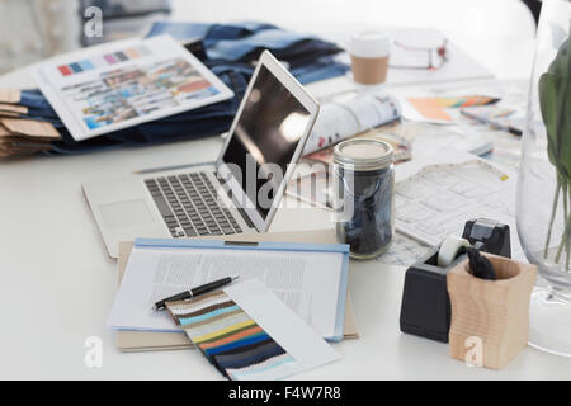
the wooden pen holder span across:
8 centimeters
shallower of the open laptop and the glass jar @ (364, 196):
the glass jar
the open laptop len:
34 centimeters
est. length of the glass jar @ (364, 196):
15 centimeters
